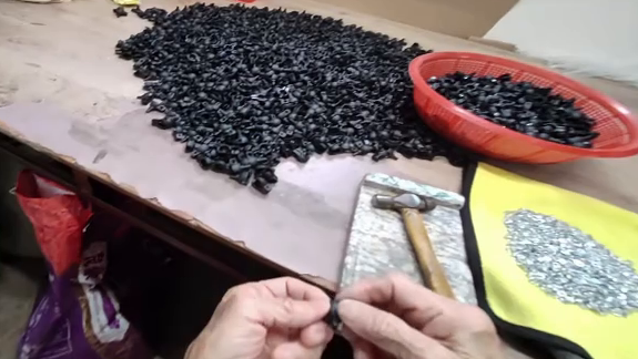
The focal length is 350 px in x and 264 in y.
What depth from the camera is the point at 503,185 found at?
516mm

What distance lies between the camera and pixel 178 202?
357 millimetres

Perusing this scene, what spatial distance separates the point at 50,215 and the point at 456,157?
1.917 ft

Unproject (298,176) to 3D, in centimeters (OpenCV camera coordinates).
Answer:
(-2.7, -0.7, 43.4)

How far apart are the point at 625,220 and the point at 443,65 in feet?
1.186

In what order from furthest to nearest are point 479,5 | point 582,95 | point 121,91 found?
1. point 479,5
2. point 582,95
3. point 121,91

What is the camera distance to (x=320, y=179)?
0.441m

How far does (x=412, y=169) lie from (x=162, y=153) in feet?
1.061

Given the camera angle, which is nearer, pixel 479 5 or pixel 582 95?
pixel 582 95

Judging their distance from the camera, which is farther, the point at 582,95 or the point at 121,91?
the point at 582,95

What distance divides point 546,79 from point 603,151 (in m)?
0.213

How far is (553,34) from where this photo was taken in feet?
3.021

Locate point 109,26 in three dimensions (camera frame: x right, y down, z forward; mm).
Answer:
(-411, -396, 564)

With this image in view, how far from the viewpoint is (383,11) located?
0.959 metres

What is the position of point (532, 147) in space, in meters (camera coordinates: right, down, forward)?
(0.255, -0.059, 0.494)

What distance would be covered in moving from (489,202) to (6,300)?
109.7 cm

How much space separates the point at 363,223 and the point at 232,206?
137mm

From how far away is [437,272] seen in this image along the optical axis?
0.367m

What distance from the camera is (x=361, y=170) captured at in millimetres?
474

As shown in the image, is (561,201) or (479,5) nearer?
(561,201)

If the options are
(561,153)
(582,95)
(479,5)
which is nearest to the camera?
(561,153)

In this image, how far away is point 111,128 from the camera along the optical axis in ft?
1.303

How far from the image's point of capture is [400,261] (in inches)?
14.82
